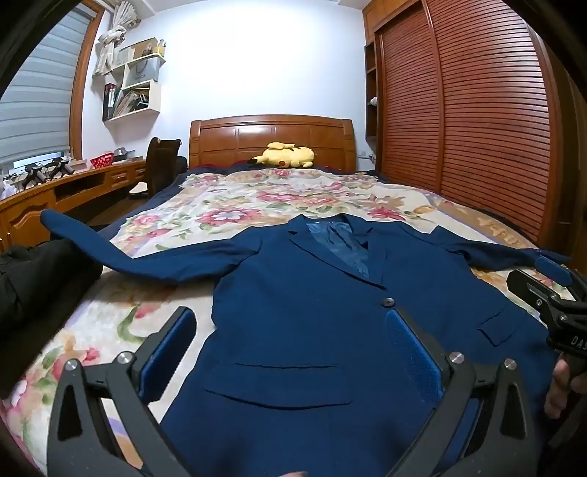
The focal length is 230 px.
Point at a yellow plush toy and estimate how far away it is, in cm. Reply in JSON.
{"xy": [286, 156], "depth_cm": 160.4}
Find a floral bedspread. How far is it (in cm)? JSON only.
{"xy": [235, 209], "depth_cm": 77.3}
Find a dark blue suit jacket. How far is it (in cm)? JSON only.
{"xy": [312, 312], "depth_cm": 27.0}
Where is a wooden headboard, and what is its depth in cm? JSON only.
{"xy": [272, 136], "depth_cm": 174.6}
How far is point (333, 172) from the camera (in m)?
1.704
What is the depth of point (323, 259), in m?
0.421
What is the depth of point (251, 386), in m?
0.167
